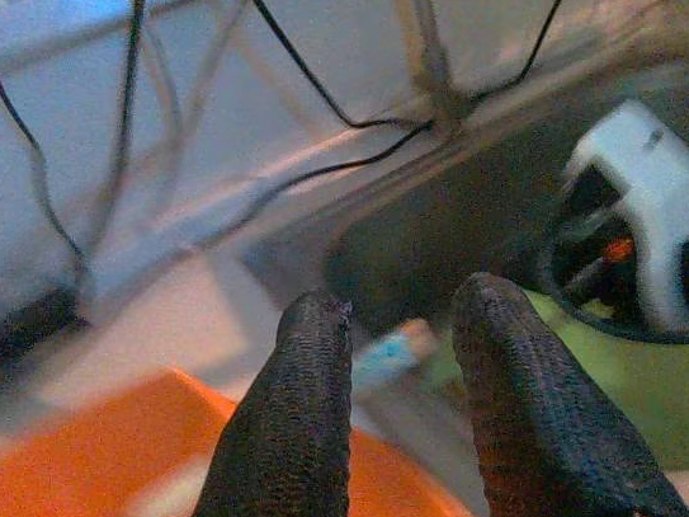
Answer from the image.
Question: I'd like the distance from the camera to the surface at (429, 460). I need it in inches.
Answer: 8.5 inches.

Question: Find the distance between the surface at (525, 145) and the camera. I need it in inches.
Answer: 20.6 inches.

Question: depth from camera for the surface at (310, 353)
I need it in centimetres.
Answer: 7.7 centimetres.

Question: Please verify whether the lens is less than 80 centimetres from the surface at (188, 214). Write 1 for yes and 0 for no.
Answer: 1

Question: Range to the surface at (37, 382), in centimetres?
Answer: 38.1 centimetres.

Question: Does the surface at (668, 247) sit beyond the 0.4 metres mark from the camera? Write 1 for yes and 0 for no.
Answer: 0

